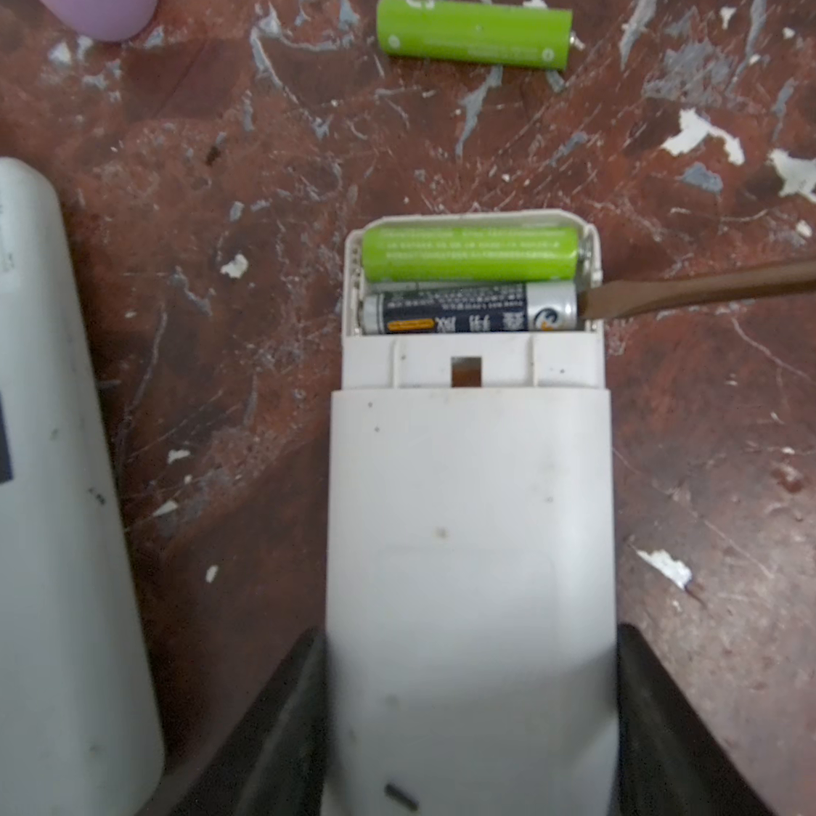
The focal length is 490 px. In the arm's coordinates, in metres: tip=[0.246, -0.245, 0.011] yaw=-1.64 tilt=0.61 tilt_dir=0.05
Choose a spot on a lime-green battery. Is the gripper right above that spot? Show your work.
Lime-green battery: pixel (422, 27)
Going straight down, the gripper lands at: (471, 661)
Offset right in the image ≈ -0.011 m
Offset up in the image ≈ 0.125 m
Image right, in the arm's axes = (cos(yaw), sin(yaw)) = (cos(-1.64), sin(-1.64)) = (-0.069, -0.998)
Image up, in the arm's axes = (-sin(yaw), cos(yaw)) = (0.998, -0.069)
Move = offset right × image right + offset up × image up = -0.011 × (-0.069, -0.998) + 0.125 × (0.998, -0.069) = (0.126, 0.002) m
Target = tip + move = (0.246, -0.245) + (0.126, 0.002) = (0.372, -0.243) m
Length of the move = √(0.126² + 0.002²) = 0.126 m
Lined up (within 0.02 m)? 0.126 ≥ 0.02, so no
